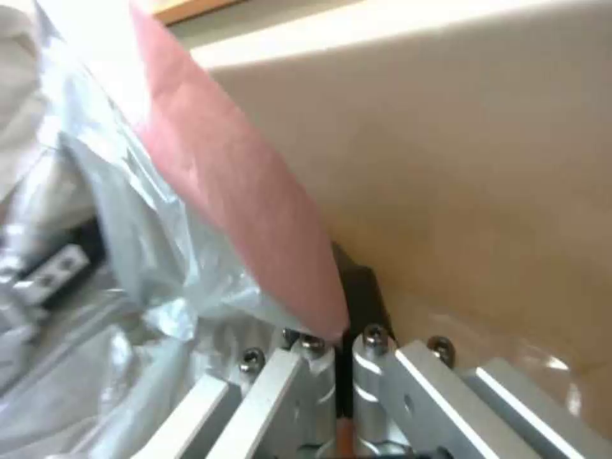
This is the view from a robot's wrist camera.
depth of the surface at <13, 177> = 0.352 m
